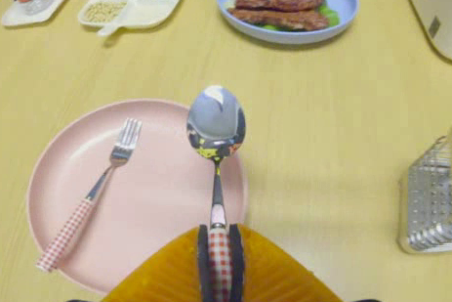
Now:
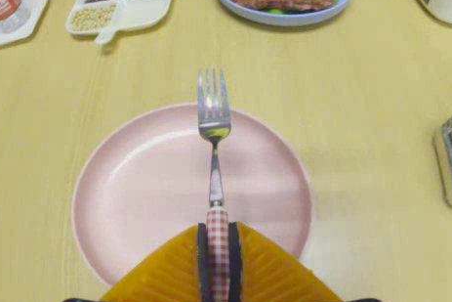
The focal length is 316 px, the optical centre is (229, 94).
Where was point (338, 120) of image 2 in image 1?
[302, 141]
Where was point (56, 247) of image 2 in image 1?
[12, 211]
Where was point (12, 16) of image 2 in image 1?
[35, 0]
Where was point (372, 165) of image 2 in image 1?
[325, 192]
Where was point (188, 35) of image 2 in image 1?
[184, 40]
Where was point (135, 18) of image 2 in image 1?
[139, 17]
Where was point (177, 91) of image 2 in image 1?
[157, 89]
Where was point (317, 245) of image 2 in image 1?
hidden
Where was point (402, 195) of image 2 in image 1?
[350, 229]
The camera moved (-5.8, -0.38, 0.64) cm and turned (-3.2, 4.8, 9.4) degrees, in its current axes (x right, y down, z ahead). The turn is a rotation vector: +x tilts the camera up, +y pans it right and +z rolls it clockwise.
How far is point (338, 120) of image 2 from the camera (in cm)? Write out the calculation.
In image 1: (302, 141)
Lens distortion: too large to triangulate
Depth: about 31.0 cm
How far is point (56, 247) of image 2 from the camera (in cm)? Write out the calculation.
In image 1: (12, 211)
Lens distortion: too large to triangulate
Depth: about 23.8 cm
